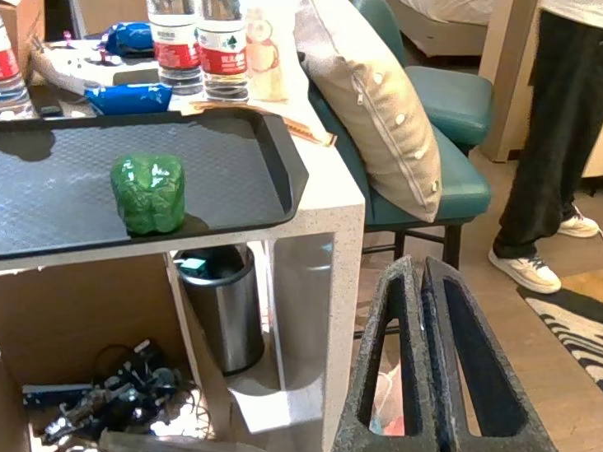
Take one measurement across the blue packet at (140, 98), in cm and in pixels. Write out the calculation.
Physical span ≈ 10.6 cm
Opposite edges: (89, 102), (171, 96)
Apparent span = sqrt((171 - 89)^2 + (102 - 96)^2) = 82 px
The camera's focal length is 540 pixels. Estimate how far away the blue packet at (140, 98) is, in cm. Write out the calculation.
Depth = focal length * physical span / apparent span = 540 * 10.6 / 82 = 69.8 cm
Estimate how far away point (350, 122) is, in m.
0.96
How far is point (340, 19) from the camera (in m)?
0.89
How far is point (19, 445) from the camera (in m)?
1.16
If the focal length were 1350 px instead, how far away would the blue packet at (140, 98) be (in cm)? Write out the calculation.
Depth = focal length * physical span / apparent span = 1350 * 10.6 / 82 = 174.5 cm
